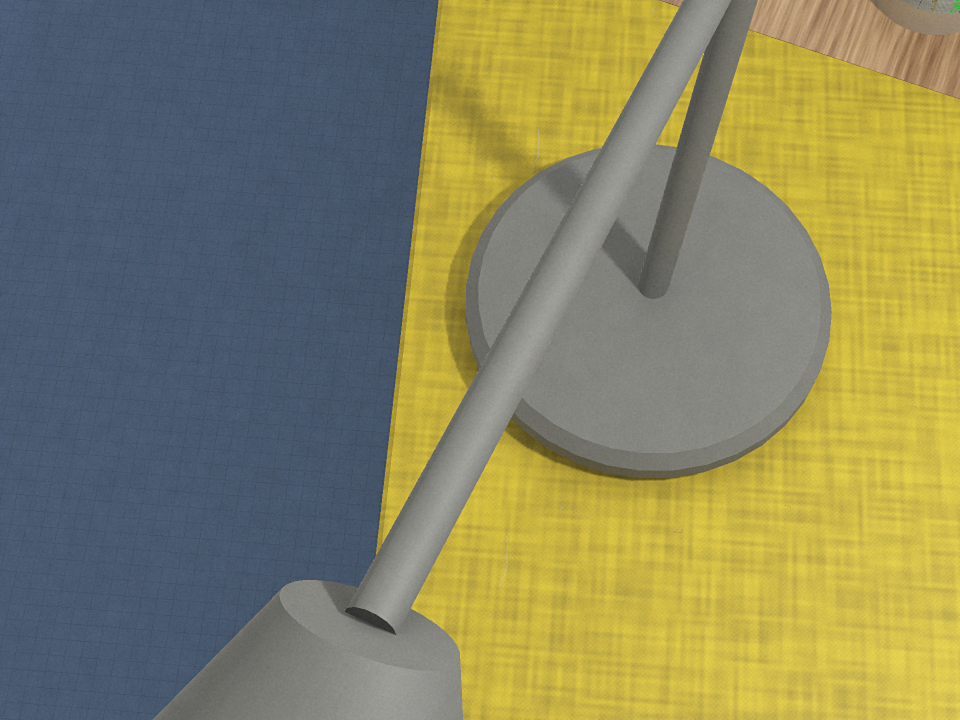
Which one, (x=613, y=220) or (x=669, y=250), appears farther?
(x=669, y=250)

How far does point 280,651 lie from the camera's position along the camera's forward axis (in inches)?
12.20

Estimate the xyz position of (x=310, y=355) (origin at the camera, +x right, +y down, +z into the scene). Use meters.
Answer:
(-0.148, -0.004, 1.365)

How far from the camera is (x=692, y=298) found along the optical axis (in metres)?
0.601

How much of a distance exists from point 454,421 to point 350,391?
3.301ft

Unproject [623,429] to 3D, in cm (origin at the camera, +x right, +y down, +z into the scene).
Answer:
(5.3, 2.6, 57.9)

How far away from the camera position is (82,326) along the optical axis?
4.522 feet

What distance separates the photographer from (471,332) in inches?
23.65

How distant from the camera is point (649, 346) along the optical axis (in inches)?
23.35

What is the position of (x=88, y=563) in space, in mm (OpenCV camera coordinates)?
(-323, 168, 1288)

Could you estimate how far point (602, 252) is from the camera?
61.0 centimetres

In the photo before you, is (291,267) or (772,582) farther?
(291,267)

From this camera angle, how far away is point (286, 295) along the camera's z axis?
4.559 ft

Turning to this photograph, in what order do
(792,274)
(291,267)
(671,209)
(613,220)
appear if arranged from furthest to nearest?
1. (291,267)
2. (792,274)
3. (671,209)
4. (613,220)

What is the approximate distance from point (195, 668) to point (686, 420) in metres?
0.770

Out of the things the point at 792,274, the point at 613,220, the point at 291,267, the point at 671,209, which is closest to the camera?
the point at 613,220

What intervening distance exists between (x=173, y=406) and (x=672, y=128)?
785 millimetres

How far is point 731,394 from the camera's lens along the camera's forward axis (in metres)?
0.585

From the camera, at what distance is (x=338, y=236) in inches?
55.66

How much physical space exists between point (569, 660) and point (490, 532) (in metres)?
0.056

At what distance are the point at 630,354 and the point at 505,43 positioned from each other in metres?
0.164
